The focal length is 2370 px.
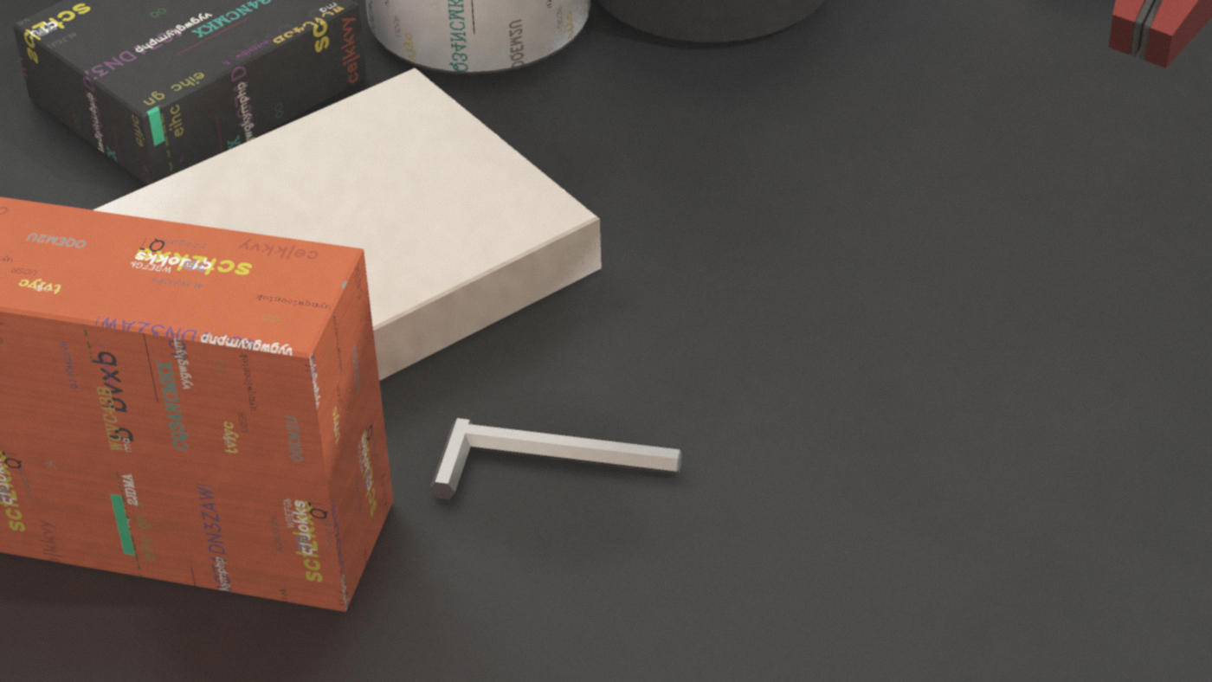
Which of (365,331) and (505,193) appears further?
(505,193)

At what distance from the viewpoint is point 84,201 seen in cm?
72.4

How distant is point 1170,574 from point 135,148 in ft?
1.090

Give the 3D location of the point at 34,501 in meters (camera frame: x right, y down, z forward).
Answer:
(-0.144, 0.040, 0.597)

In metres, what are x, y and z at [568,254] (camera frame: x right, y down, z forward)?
(-0.011, -0.025, 0.681)

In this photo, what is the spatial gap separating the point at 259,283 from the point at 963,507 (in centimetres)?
19.5

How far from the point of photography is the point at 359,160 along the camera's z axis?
70.3 centimetres

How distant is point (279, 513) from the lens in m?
0.577

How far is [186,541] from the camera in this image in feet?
1.945

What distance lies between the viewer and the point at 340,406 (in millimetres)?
567

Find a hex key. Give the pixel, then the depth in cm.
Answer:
(544, 449), 63.3 cm

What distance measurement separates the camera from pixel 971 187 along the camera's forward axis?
28.34 inches

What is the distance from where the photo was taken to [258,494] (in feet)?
1.885

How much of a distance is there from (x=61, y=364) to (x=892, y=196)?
271mm

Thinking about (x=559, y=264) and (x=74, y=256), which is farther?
(x=559, y=264)

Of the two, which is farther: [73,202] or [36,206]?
[73,202]

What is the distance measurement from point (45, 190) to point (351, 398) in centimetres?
19.9

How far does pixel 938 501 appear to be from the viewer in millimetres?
622
